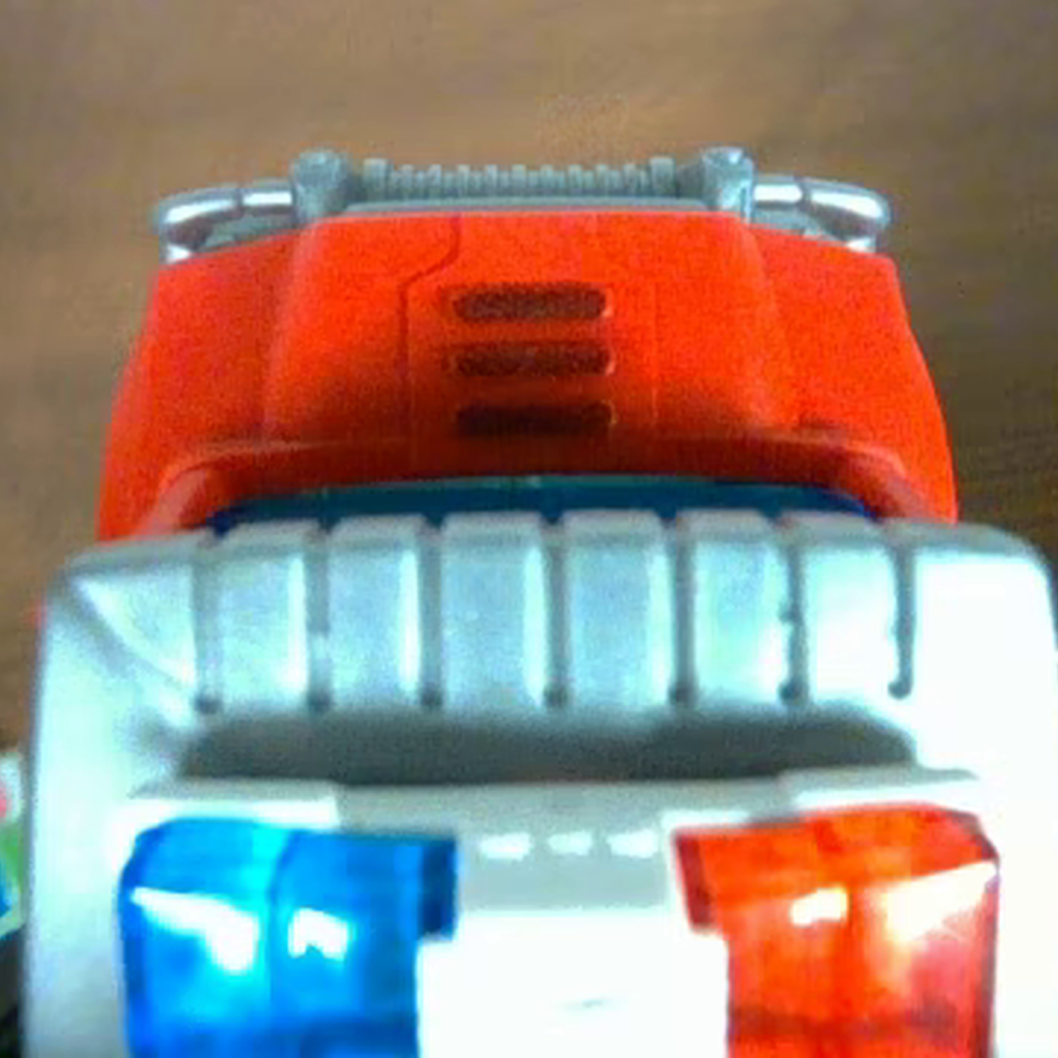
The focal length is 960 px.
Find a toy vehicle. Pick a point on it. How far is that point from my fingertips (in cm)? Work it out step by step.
Where the fingertips would meet: pixel (529, 869), depth: about 9.5 cm
Toy vehicle: pixel (551, 759), depth: about 6.1 cm
Ahead = object depth - fingertip depth = 6.1 - 9.5 = -3.4 cm
Right of the fingertips: about 0.2 cm
Down from the fingertips: about -1.9 cm
Distance = sqrt(ahead^2 + right^2 + down^2) = sqrt((-3.4)^2 + 0.2^2 + (-1.9)^2) = 3.9 cm
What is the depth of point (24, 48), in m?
0.295
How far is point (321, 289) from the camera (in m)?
0.075
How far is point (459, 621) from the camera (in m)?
0.060
